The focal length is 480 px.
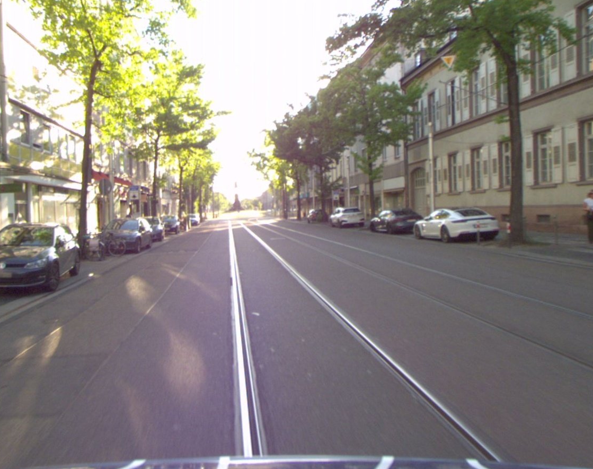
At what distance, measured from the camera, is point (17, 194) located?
1673 cm

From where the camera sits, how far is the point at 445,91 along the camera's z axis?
32349mm

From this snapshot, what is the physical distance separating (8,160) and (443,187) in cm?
2611

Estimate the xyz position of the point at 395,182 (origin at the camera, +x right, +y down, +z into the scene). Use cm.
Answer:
(786, -443, 4225)

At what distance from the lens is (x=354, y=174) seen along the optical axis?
55225 millimetres

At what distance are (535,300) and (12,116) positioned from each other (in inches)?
759

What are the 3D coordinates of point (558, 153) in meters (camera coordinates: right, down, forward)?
(10.77, -3.51, 22.27)

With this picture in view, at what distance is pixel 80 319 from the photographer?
7652mm

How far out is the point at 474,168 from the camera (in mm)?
29590

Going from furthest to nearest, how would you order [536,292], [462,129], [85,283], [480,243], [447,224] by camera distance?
1. [462,129]
2. [447,224]
3. [480,243]
4. [85,283]
5. [536,292]

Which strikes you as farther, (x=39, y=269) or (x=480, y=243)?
(x=480, y=243)

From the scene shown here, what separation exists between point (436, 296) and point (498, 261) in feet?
21.5

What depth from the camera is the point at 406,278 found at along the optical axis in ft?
37.9

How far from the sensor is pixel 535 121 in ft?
77.8

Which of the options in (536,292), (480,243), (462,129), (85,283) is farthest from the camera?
(462,129)

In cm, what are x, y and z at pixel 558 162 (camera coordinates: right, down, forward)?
(1078, -312, 2229)

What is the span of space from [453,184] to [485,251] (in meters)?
15.3

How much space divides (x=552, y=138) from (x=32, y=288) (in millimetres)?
21934

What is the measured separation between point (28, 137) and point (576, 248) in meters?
21.6

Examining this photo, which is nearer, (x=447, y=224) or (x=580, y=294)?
(x=580, y=294)

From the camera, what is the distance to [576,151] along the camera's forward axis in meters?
21.2

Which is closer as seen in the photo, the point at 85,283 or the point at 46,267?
the point at 46,267

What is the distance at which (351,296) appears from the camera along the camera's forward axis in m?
9.32
